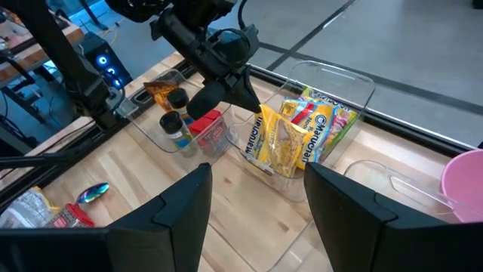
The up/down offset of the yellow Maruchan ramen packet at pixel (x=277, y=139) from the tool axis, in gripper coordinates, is 10 cm down.
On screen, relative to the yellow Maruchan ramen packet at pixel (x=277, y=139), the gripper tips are lower.
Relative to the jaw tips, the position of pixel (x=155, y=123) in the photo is higher.
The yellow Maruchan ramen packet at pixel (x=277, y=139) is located 31 cm from the end effector's fingertips.
